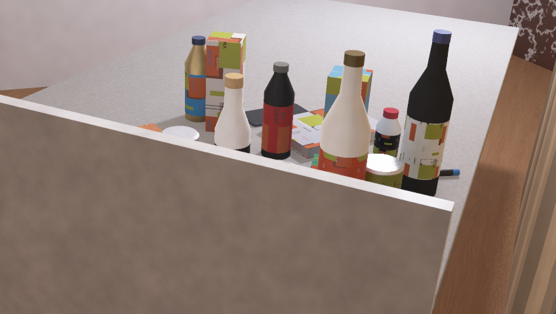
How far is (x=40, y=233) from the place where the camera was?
2.766 feet

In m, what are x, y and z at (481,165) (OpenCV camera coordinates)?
(0.906, 0.036, 2.838)

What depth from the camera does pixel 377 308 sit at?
2.226 feet

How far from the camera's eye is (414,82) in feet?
5.757

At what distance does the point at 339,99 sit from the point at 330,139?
0.204 feet

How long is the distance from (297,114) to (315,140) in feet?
0.465

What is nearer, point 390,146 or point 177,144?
point 177,144

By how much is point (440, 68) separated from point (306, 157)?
338mm

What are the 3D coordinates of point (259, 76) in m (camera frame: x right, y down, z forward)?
(-0.051, -0.220, 1.730)

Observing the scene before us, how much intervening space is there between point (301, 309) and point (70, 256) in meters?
0.324

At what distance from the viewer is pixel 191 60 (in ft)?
4.488

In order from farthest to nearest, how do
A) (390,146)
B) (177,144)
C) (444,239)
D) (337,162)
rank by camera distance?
1. (390,146)
2. (337,162)
3. (177,144)
4. (444,239)

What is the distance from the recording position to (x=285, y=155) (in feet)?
4.190

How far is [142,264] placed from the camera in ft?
2.596

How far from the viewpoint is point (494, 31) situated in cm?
232.8

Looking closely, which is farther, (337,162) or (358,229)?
(337,162)

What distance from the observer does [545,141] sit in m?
1.893

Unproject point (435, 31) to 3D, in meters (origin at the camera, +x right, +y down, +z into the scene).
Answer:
(0.263, -0.211, 1.066)

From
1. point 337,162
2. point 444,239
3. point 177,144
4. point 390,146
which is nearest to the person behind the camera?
point 444,239

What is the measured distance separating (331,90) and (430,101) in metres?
0.178

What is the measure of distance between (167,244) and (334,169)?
31.3 cm

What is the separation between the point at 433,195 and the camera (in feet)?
3.846

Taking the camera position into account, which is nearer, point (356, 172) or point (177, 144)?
point (177, 144)
